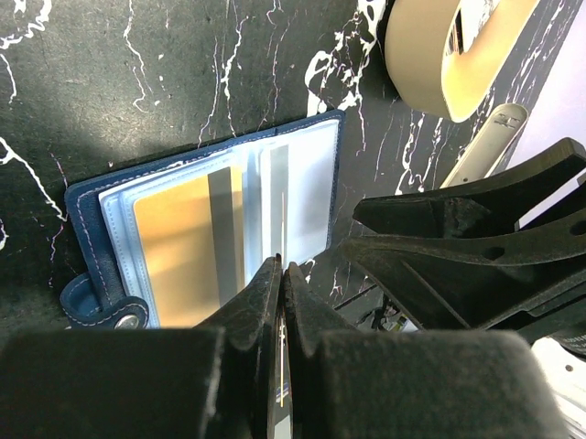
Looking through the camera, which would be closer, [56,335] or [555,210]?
[56,335]

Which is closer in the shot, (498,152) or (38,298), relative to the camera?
(38,298)

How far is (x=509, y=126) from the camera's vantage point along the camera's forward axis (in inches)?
16.21

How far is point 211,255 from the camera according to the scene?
0.179 meters

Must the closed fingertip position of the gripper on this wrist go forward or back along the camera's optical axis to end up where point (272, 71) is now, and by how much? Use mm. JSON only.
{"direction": "forward", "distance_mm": 21}

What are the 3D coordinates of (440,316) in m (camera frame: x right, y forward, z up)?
(0.084, 0.195, -0.052)

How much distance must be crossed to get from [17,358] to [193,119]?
0.133m

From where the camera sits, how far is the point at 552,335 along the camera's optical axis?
0.178 m

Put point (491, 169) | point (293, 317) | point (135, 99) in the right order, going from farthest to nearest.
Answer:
1. point (491, 169)
2. point (135, 99)
3. point (293, 317)

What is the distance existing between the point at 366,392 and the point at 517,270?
16.3cm

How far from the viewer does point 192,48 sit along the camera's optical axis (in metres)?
0.138

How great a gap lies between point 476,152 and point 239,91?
34.9 cm

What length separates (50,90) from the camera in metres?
0.112

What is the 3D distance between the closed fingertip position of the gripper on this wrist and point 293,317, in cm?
6.3

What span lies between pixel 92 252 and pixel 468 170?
0.397 metres

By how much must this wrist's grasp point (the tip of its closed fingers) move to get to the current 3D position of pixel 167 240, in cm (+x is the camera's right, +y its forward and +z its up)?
(-5.0, 0.5, 1.1)

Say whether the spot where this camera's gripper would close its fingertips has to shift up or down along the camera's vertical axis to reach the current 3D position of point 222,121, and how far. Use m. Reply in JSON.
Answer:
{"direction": "up", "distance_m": 0.065}

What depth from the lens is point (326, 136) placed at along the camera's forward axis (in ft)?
0.673

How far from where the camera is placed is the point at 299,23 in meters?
0.169

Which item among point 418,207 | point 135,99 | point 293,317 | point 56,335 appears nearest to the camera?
point 56,335

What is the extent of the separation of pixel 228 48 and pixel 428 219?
0.479ft

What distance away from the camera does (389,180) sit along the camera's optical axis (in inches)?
12.16

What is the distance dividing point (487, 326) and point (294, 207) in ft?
0.385

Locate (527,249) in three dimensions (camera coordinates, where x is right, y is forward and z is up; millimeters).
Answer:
(102, 150, -11)

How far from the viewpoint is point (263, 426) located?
0.074 metres

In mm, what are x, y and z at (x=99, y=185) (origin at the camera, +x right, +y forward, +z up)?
(-68, 130, 13)

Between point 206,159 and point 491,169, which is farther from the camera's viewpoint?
point 491,169
